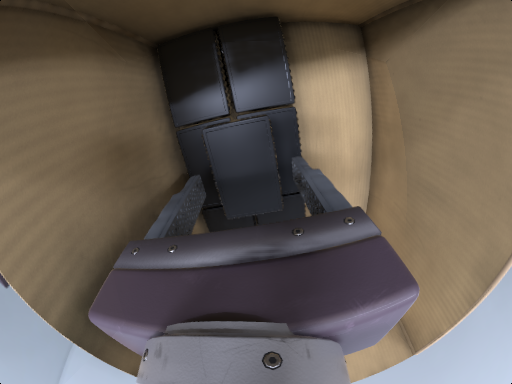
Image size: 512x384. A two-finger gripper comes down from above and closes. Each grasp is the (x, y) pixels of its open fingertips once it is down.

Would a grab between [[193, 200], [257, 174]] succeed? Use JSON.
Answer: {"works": false, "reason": "finger_hits_object"}

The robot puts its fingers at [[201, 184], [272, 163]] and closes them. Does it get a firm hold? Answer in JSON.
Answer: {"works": false, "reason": "finger_hits_object"}

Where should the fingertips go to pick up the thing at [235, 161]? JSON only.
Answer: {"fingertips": [[208, 172], [284, 158]]}

